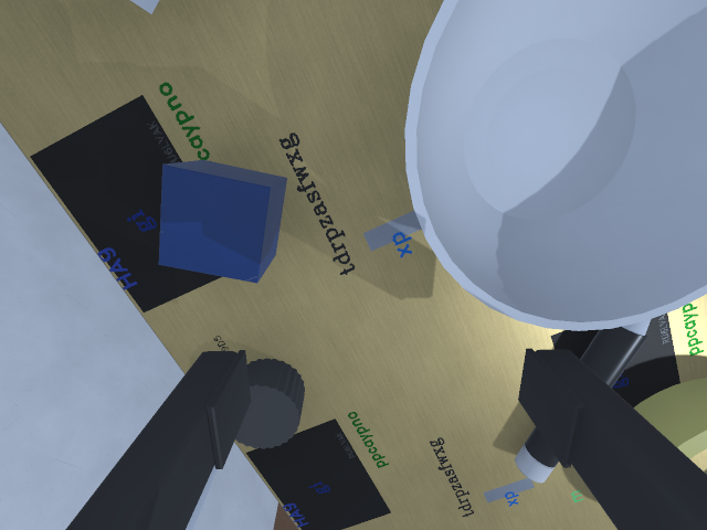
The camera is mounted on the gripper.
Q1. Need the closer of the cap at 272,404 and the spot at 529,289 to the camera. Use a full sentence.
A1. Between the spot at 529,289 and the cap at 272,404, the nearer to the camera turns out to be the spot at 529,289.

Q2. Need the closer of the bowl at 565,156 and the block at 220,219 to the camera. Use a full sentence.
A2. Between the block at 220,219 and the bowl at 565,156, the nearer to the camera turns out to be the block.

Q3. Need the closer of the spot at 699,110 and the spot at 512,410 to the camera. Use a full sentence.
A3. Between the spot at 512,410 and the spot at 699,110, the nearer to the camera turns out to be the spot at 699,110.

Q4. What distance is the spot at 107,115 from the camera at in millimetres? No need to be exact. Use a full sentence.
A4. The spot at 107,115 sits 127 millimetres from the camera.

Q5. Let me know the depth of the spot at 166,142. (Unit: millimetres) No need to be exact. Use a full sentence.
A5. From the look of it, the spot at 166,142 is 130 millimetres from the camera.

Q6. In three-dimensional space, how far apart are the bowl at 565,156 and the cap at 272,404 in millimetres? No need to be exact. Use a full sentence.
A6. Measured point to point, the bowl at 565,156 and the cap at 272,404 are 149 millimetres apart.

Q7. Please give distance of the block at 220,219 from the spot at 166,142. (Unit: millimetres) No need to be exact. Use a full sentence.
A7. The distance from the block at 220,219 to the spot at 166,142 is 48 millimetres.

